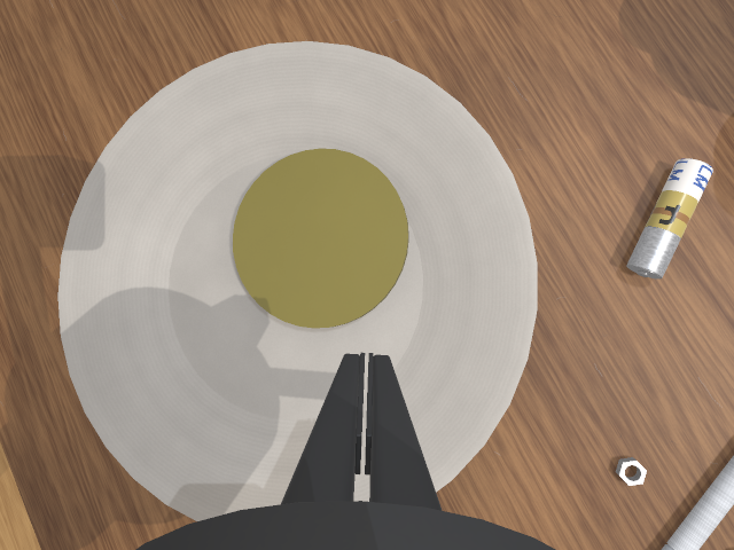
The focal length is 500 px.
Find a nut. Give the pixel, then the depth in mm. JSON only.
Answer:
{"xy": [635, 478], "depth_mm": 209}

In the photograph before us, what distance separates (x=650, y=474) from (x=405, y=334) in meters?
0.12

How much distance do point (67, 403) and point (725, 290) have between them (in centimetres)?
32.1

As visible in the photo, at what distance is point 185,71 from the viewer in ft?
0.88

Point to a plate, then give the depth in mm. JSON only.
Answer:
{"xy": [247, 371], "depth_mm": 243}

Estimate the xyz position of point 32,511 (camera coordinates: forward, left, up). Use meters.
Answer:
(0.262, 0.176, -0.124)

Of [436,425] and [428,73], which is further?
[428,73]

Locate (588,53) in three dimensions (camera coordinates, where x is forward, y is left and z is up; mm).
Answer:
(230, -102, 102)

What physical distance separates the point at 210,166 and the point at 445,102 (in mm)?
120

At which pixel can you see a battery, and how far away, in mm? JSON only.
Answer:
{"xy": [670, 218], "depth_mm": 205}

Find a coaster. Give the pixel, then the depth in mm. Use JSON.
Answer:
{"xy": [320, 238], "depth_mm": 235}

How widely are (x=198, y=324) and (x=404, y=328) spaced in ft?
0.34

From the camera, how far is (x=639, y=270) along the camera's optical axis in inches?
8.29

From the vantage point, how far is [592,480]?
215 millimetres

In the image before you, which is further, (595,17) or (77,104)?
(77,104)

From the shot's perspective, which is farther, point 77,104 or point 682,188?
point 77,104

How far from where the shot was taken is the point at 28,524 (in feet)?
1.65

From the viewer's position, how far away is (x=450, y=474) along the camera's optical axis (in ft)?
0.67

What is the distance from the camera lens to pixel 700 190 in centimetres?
20.5

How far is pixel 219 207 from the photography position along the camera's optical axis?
0.828ft

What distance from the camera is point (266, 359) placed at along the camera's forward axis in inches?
9.50
